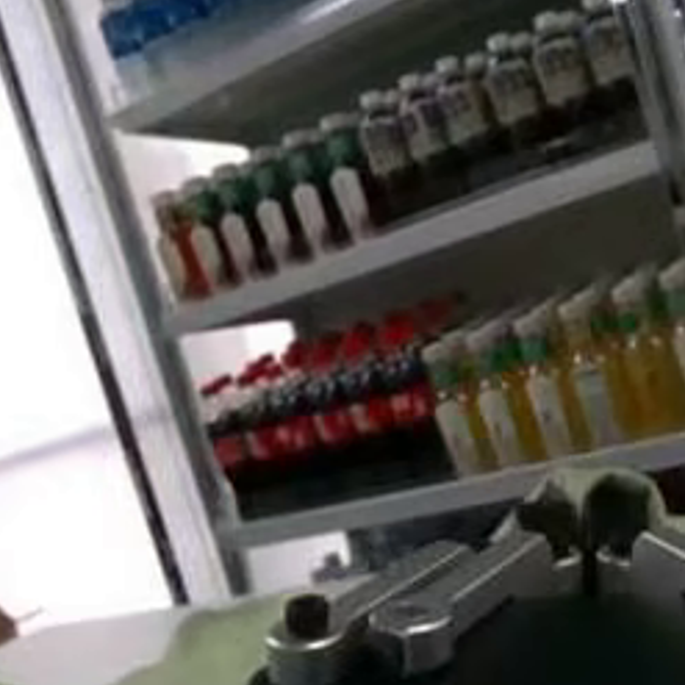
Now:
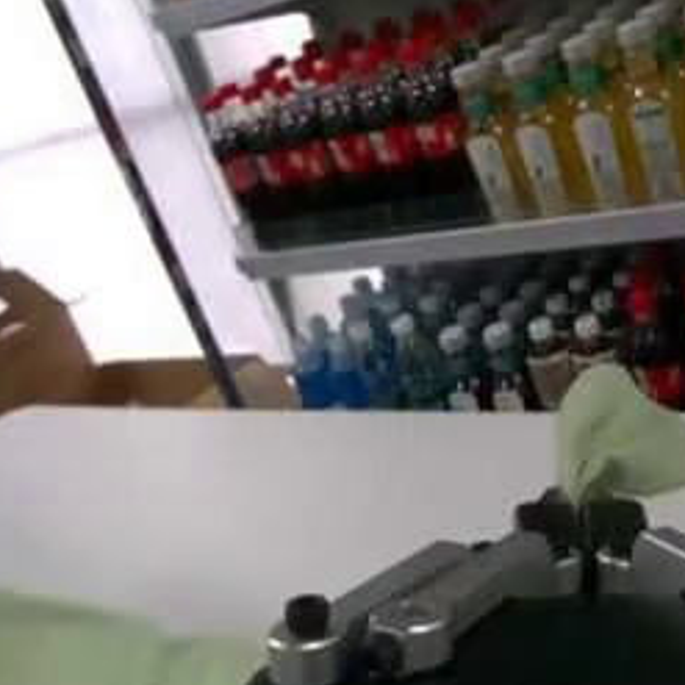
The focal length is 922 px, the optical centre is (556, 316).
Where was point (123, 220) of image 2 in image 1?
[89, 529]
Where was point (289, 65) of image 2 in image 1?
[278, 358]
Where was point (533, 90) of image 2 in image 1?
[491, 361]
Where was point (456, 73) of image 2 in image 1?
[425, 352]
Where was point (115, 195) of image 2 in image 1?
[84, 505]
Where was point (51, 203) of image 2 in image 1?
[17, 517]
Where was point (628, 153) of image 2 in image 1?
[571, 408]
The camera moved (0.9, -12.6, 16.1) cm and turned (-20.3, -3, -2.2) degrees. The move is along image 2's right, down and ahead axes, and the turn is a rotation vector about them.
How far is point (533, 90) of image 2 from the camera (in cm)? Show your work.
Match in image 1: (491, 361)
Lens distortion: small
Without the rotation = (491, 361) rotated by (20.3, 3, 2.2) degrees = (543, 24)
Disparity in y = 24 − 90 = -66 px
Pixels from centre = 24 − 316 = -292 px
Depth = (focal length × move down − pixels from centre × move ahead) / disparity = (922 × (-12.6) − (-292) × 16.1) / (-66) = (-11617.2 − (-4701.2)) / (-66) = -6916 / (-66) = 104.8 cm
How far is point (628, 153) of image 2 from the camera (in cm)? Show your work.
Match in image 1: (571, 408)
Lens distortion: small
Without the rotation = (571, 408) rotated by (20.3, 3, 2.2) degrees = (624, 77)
Disparity in y = 77 − 153 = -76 px
Pixels from centre = 77 − 316 = -239 px
Depth = (focal length × move down − pixels from centre × move ahead) / disparity = (922 × (-12.6) − (-239) × 16.1) / (-76) = (-11617.2 − (-3847.9)) / (-76) = -7769.3 / (-76) = 102.2 cm
